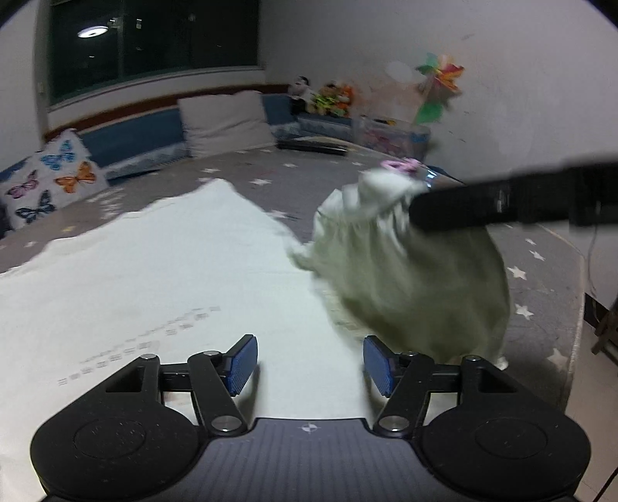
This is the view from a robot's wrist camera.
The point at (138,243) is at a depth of 28 centimetres.
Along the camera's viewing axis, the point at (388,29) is 128 centimetres out.
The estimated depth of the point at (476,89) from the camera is 109 centimetres.
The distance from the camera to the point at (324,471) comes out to 4 centimetres.
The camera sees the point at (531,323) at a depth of 21 centimetres.
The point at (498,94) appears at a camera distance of 101 centimetres.
